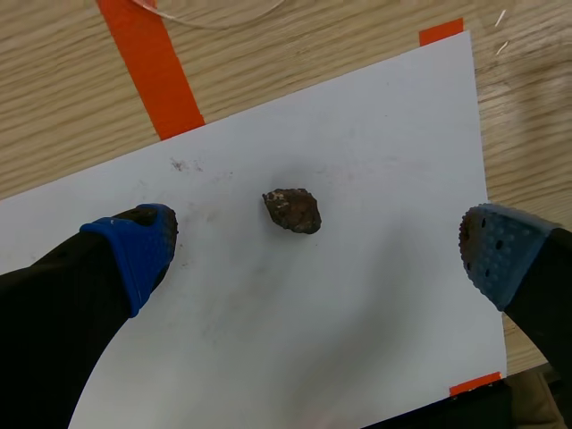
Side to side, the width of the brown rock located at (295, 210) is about 2.1 cm.
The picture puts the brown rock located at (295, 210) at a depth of 14.7 cm.
